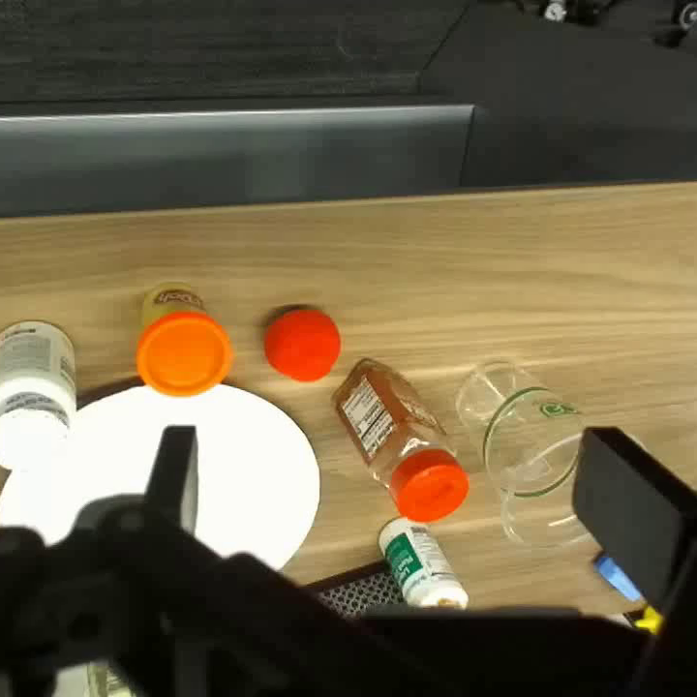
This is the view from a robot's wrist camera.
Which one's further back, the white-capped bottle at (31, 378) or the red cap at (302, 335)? The red cap
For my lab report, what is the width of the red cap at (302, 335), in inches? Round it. Roughly 2 inches
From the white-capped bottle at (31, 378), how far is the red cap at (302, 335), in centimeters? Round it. Roughly 15 centimeters
